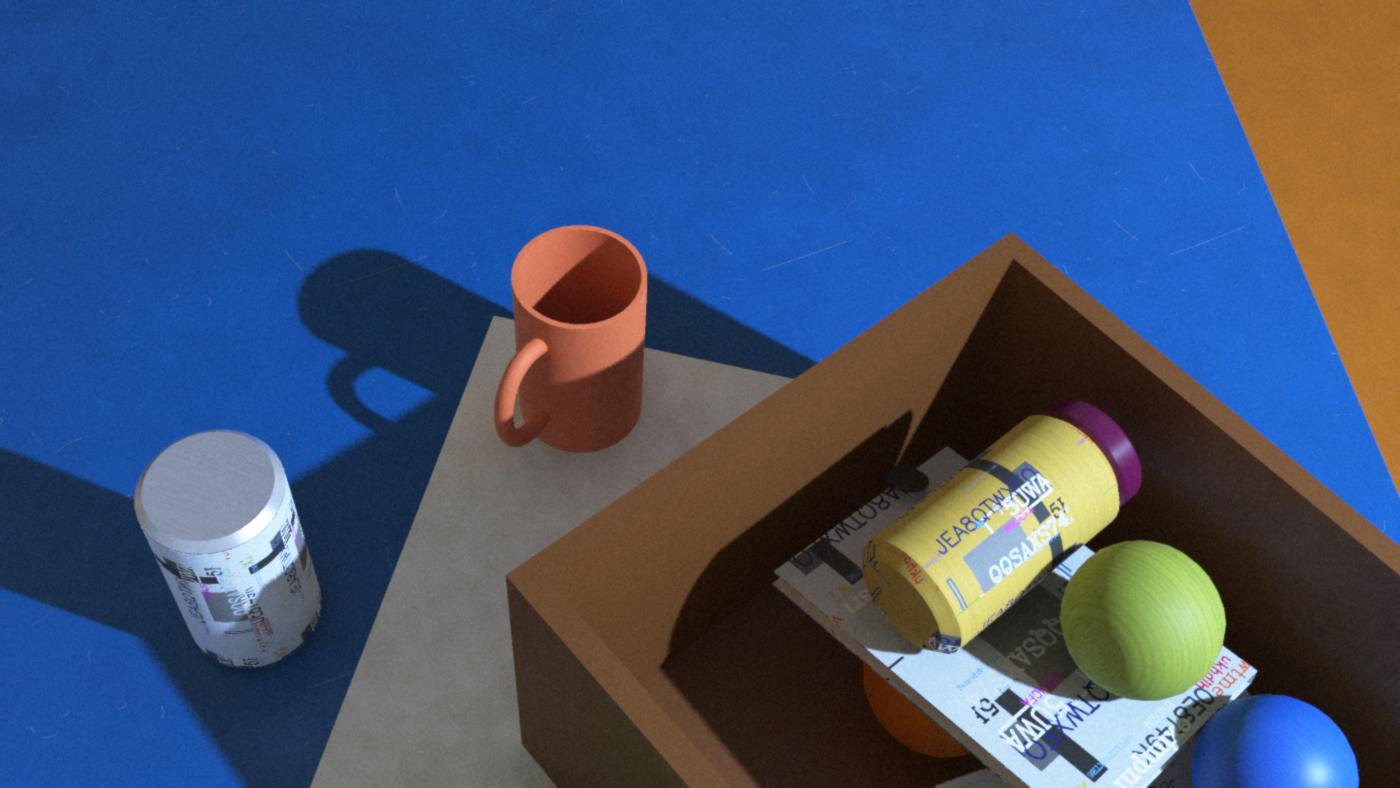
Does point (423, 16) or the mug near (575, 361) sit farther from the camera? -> Point (423, 16).
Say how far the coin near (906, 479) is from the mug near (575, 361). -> 17.8 cm.
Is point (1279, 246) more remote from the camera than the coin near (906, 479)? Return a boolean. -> True
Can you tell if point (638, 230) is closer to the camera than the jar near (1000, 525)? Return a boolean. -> False
